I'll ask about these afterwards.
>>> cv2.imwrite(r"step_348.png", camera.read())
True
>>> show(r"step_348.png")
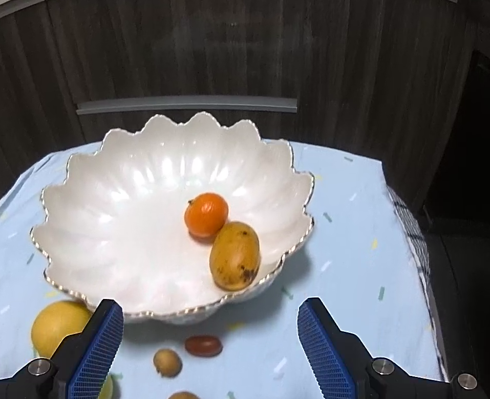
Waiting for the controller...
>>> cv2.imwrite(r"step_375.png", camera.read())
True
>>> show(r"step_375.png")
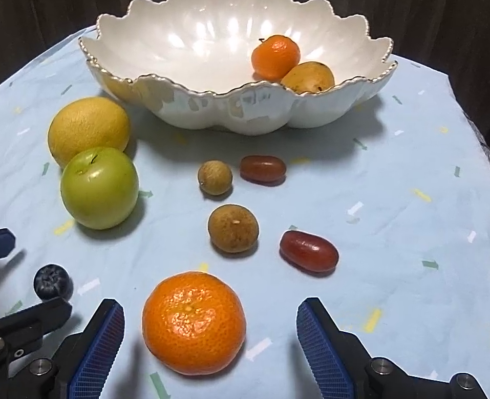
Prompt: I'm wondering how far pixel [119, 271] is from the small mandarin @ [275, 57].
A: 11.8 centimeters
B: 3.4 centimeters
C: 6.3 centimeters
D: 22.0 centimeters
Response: D

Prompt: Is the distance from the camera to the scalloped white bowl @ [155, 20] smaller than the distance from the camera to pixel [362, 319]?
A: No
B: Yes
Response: A

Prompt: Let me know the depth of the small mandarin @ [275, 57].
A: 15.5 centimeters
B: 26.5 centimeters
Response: B

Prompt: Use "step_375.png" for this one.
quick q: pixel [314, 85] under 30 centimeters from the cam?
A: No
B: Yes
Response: B

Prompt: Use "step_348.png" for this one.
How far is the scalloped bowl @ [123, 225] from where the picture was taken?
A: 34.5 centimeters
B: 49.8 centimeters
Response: A

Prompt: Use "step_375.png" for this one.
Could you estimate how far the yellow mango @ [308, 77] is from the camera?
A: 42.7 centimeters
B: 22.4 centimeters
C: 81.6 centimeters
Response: B

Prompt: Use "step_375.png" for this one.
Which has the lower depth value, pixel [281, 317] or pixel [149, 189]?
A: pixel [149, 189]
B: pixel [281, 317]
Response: B

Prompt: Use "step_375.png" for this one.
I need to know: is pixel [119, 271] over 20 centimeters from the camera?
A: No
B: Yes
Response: A

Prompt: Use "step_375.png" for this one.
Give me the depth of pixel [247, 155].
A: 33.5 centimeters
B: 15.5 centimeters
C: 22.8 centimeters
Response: C

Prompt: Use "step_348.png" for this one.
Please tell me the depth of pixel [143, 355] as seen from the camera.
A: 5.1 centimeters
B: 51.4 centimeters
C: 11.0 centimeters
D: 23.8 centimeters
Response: D

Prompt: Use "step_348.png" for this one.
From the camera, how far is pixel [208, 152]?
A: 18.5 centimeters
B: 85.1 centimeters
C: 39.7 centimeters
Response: C

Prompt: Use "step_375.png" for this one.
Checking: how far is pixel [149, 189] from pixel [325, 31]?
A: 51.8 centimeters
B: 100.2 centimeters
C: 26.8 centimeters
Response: C

